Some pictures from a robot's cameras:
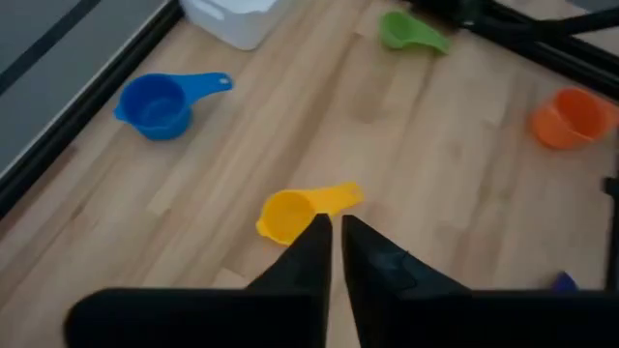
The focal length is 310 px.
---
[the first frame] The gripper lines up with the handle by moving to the left.
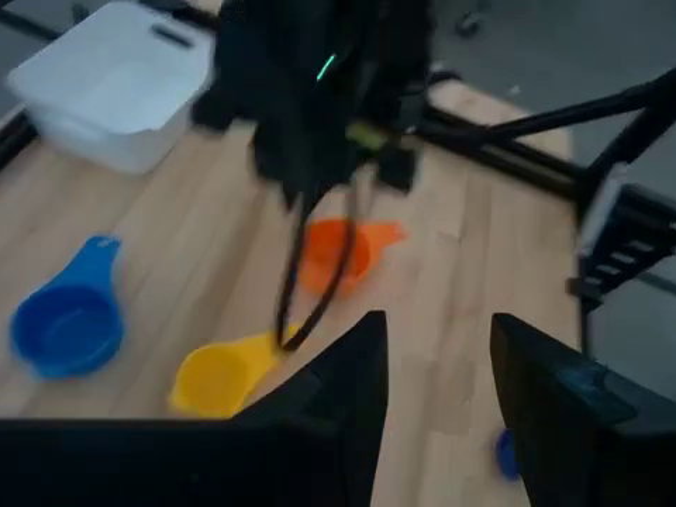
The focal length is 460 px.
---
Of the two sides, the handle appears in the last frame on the left.
